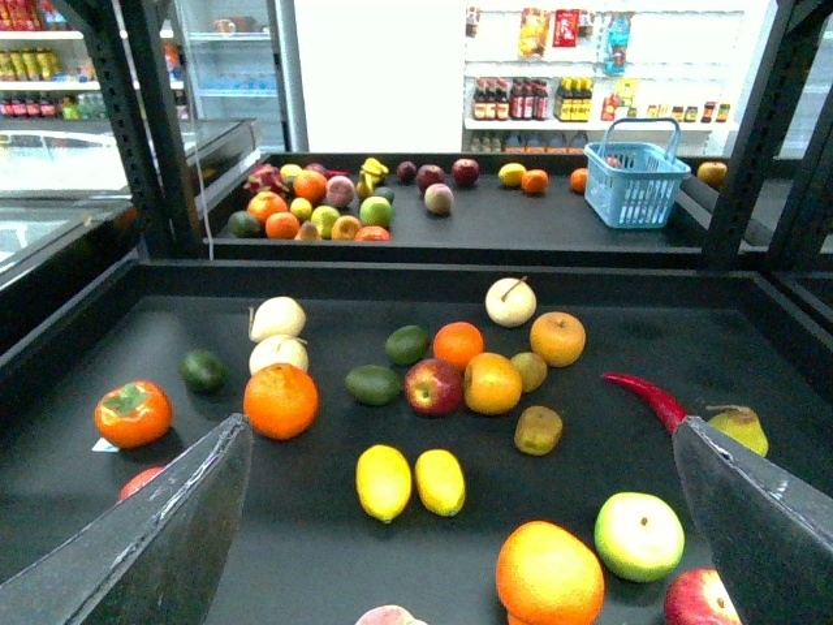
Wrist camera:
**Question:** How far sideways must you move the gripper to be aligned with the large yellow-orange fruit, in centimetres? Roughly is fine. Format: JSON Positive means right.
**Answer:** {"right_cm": 11}

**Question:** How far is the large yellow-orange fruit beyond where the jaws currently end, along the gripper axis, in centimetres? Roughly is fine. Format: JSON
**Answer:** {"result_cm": 20}

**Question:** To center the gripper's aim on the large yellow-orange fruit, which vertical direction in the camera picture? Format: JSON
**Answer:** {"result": "down"}

